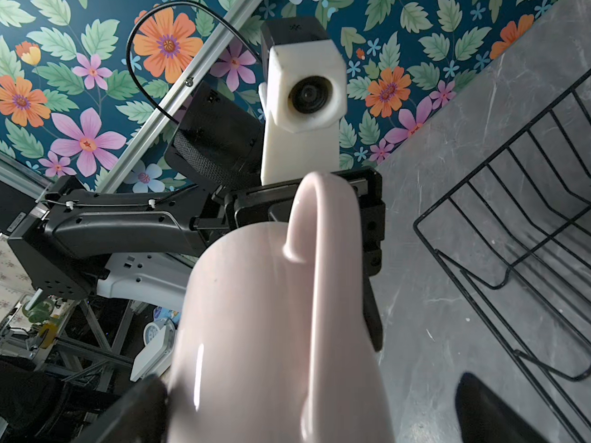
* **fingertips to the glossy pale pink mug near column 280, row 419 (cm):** 1.9
